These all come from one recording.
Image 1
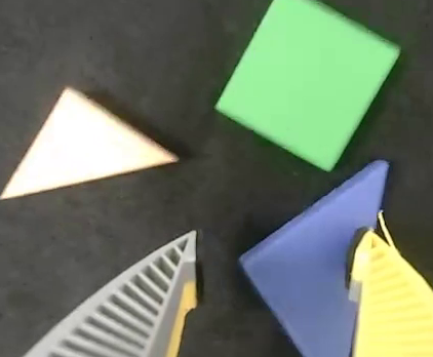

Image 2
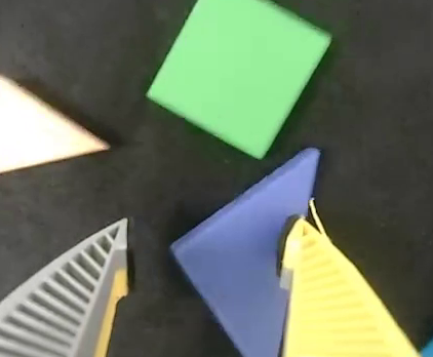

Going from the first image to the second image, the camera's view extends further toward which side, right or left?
Right
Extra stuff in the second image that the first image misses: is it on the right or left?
Right
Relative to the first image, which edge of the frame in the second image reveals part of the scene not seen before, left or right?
Right
